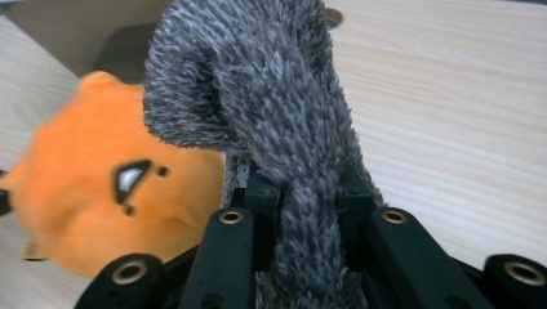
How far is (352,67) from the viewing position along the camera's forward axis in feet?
0.99

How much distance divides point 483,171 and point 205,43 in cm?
24.5

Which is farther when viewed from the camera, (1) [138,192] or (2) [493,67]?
(2) [493,67]

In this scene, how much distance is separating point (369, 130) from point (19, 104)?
16.57 inches

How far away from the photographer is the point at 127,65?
1.042 feet

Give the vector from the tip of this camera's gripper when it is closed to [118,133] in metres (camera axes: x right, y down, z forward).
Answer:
(-0.089, -0.020, 0.033)

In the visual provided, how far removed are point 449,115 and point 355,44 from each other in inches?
5.12

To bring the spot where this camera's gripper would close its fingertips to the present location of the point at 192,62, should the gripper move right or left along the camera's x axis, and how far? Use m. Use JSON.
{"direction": "left", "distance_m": 0.032}

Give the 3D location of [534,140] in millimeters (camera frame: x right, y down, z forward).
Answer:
(220, -12, 233)

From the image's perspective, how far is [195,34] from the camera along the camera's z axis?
77mm

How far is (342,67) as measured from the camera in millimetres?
305

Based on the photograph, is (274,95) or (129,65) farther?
(129,65)

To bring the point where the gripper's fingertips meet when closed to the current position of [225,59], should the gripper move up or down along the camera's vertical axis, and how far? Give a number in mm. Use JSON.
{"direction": "up", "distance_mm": 34}

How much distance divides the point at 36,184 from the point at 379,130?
0.25m

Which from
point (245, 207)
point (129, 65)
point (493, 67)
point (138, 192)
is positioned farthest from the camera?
point (129, 65)

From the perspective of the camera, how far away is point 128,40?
0.29 m

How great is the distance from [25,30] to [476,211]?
44.1cm

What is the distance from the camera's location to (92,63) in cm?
31.8

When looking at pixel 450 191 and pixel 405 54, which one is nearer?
pixel 450 191

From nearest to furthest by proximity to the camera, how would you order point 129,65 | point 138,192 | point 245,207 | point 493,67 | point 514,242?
point 245,207 → point 138,192 → point 514,242 → point 493,67 → point 129,65

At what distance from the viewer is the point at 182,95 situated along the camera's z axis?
3.31 inches

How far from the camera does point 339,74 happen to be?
0.988 ft

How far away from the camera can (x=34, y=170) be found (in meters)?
0.14

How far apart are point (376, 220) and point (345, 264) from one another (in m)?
0.02

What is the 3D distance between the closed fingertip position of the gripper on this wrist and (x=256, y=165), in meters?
0.03

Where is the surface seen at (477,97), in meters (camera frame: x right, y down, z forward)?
(0.194, -0.055, 0.262)

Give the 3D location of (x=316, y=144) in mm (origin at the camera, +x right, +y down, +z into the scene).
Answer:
(12, -3, 75)
